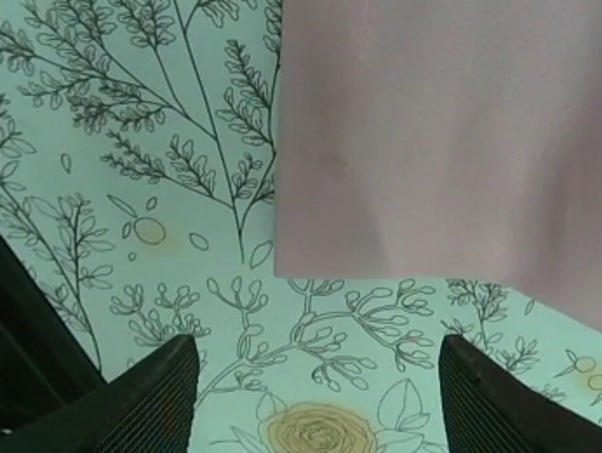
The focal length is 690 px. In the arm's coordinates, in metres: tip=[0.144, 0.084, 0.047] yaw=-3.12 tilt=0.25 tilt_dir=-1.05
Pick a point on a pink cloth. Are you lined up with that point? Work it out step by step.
Pink cloth: at (583, 54)
Spot straight below the gripper: (336, 239)
Error right in the image ≈ 0.052 m
Error up in the image ≈ 0.054 m
Image right, in the arm's axes = (cos(yaw), sin(yaw)) = (cos(-3.12), sin(-3.12)) = (-1.000, -0.022)
Image up, in the arm's axes = (-sin(yaw), cos(yaw)) = (0.022, -1.000)
Move = error right × image right + error up × image up = 0.052 × (-1.000, -0.022) + 0.054 × (0.022, -1.000) = (-0.051, -0.055) m
New position = tip + move = (0.144, 0.084) + (-0.051, -0.055) = (0.093, 0.029) m
Distance to move = √((-0.051)² + (-0.055)²) = 0.075 m
Lined up (within 0.02 m)? 0.075 ≥ 0.02, so no
